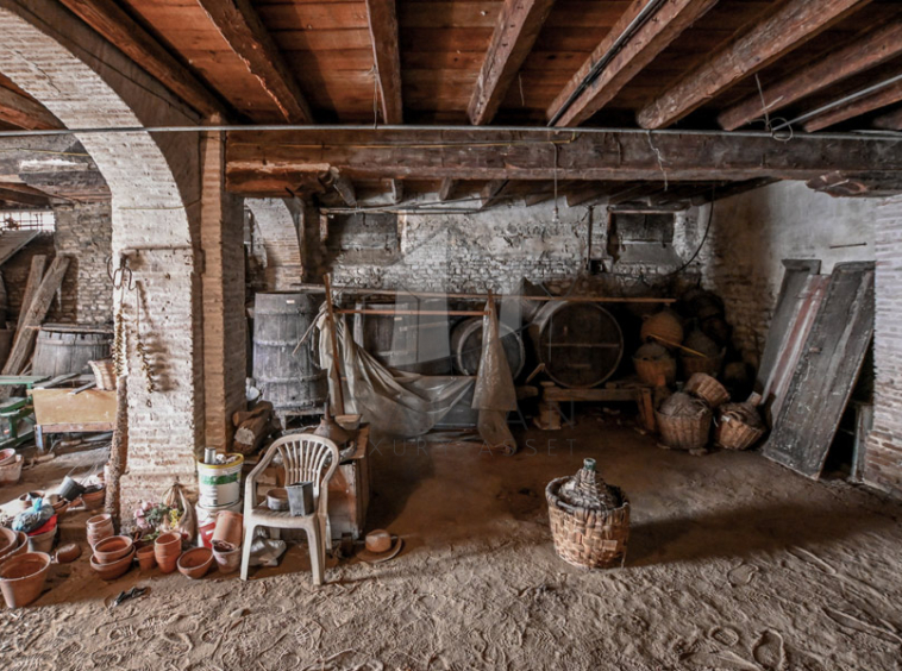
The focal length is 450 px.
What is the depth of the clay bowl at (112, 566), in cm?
266.0
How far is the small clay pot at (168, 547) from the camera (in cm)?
273.0
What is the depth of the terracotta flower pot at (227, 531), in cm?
283.4
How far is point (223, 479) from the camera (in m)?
2.90
